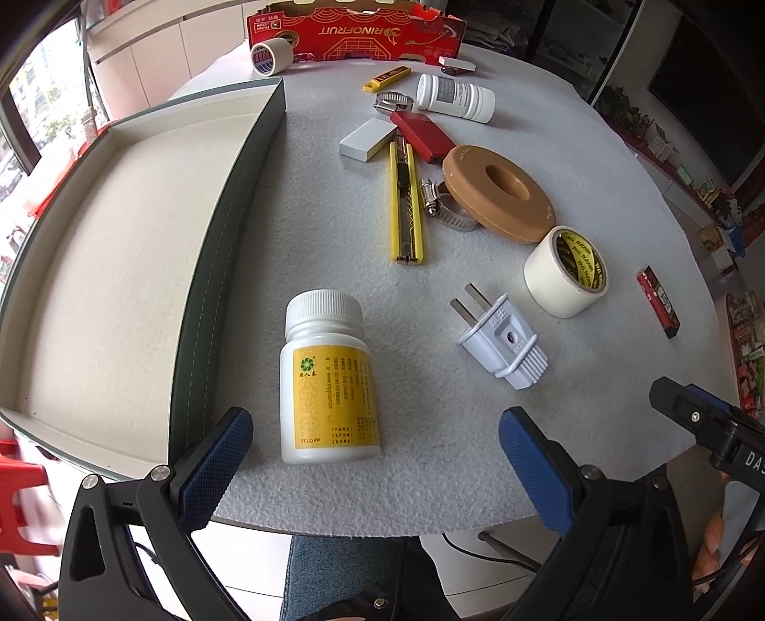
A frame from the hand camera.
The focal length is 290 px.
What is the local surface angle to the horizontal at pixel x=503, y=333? 13°
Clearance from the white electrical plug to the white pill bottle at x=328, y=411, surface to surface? 41 mm
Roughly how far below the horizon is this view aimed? 65°
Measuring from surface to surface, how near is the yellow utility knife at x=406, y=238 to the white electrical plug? 27 mm
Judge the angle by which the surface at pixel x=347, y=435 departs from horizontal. 20°
